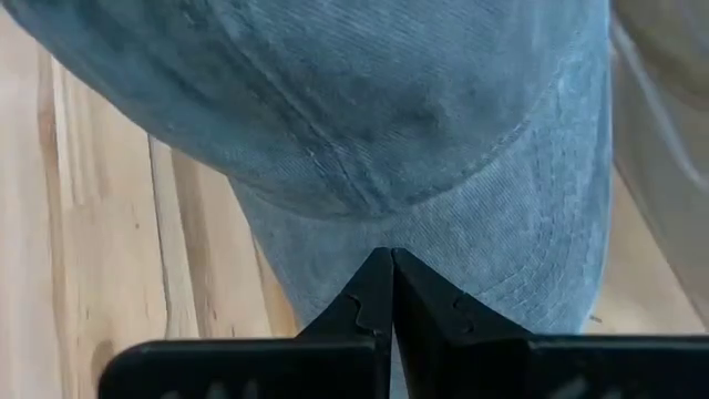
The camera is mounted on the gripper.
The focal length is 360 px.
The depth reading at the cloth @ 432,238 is 11.0 centimeters.
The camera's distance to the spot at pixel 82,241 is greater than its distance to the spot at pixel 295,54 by 15.7 centimeters.
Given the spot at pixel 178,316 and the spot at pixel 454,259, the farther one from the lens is the spot at pixel 178,316.
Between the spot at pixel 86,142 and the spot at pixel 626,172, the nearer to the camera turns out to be the spot at pixel 626,172.
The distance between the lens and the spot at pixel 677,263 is 16.6 centimeters.
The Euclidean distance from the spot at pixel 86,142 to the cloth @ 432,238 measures 26.5 centimeters.
